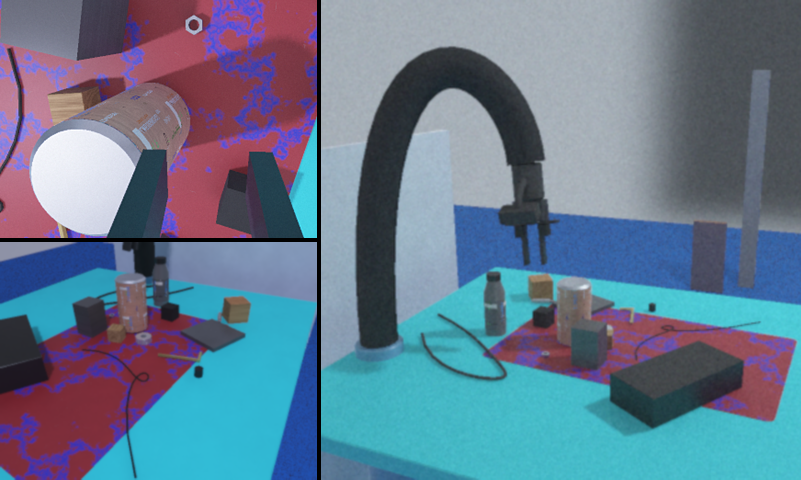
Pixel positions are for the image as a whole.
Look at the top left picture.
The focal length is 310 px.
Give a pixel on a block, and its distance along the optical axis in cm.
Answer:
[234, 203], 24.2 cm

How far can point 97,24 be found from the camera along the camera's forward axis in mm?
216

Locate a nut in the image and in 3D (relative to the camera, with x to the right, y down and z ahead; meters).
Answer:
(189,25), at (0.025, -0.073, 0.243)

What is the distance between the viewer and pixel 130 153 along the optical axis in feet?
0.51

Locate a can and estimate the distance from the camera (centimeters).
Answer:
[104,155], 15.8 centimeters

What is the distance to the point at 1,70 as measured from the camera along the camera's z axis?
30.6 centimetres

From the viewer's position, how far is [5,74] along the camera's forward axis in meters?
0.31

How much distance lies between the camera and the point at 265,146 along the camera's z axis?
257 mm

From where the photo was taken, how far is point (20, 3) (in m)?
0.20

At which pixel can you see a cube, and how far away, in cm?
(72, 102), 26.1 cm

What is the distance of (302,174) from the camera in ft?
0.84
